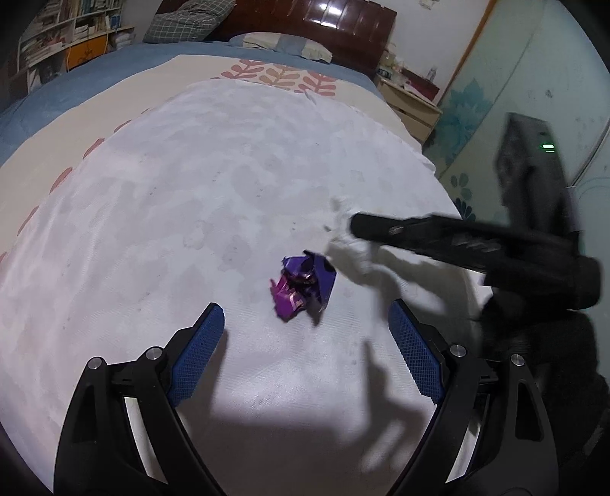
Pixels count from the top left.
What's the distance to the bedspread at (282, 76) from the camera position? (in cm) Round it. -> 56 centimetres.
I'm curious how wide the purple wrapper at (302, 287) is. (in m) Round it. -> 0.04 metres.
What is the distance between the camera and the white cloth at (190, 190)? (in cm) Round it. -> 21 centimetres.
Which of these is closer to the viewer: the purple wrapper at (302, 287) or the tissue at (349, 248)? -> The purple wrapper.
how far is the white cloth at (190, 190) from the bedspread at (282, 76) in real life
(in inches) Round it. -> 23 inches.
